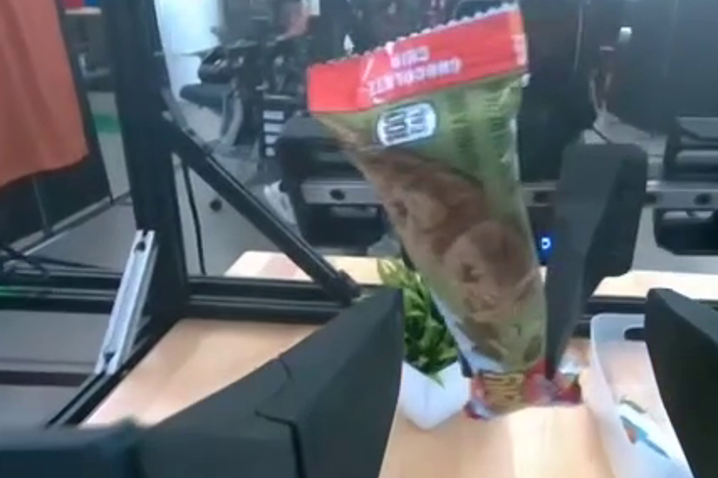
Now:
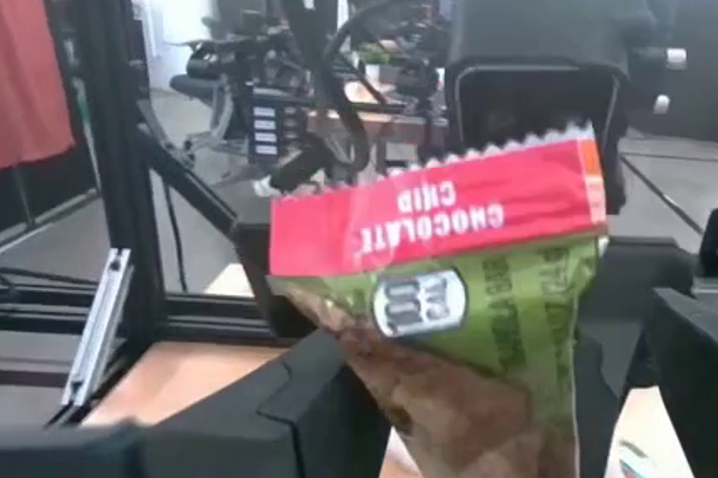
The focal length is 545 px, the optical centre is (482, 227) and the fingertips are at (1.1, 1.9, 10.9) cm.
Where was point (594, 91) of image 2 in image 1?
[564, 19]
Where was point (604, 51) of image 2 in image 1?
out of view
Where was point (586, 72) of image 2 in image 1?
[556, 1]
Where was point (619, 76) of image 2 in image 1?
[583, 4]
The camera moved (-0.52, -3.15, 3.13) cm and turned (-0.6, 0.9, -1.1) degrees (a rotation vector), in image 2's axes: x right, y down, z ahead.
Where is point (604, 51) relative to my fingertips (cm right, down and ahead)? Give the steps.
Same point in image 1: out of view, so can't triangulate
Depth: about 14.6 cm
Right of the camera = (x - centre x) * depth / focal length = (604 - 482) * 14.6 / 545 = 3.3 cm
Down from the camera = (y - centre y) * depth / focal length = (51 - 227) * 14.6 / 545 = -4.7 cm
Offset = (right, down, depth) - fingertips = (3.3, -4.7, 14.6) - (1.1, 1.9, 10.9) = (2.2, -6.6, 3.7) cm
Is that point where the fingertips would close? no
